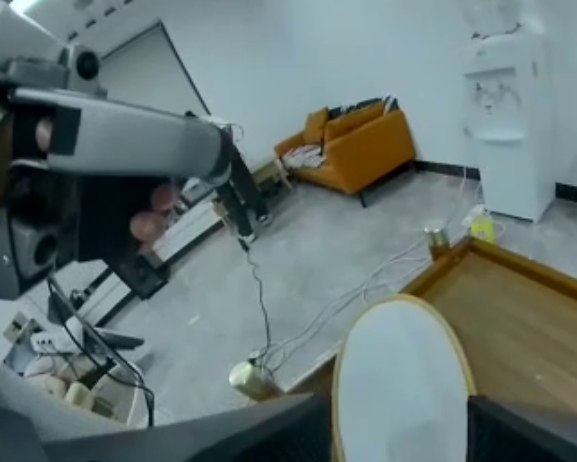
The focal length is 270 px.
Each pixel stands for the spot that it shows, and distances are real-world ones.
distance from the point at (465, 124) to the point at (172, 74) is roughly eleven feet
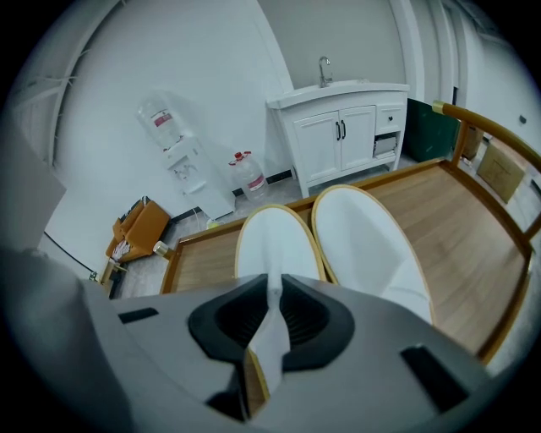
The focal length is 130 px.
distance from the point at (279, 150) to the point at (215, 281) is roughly four feet
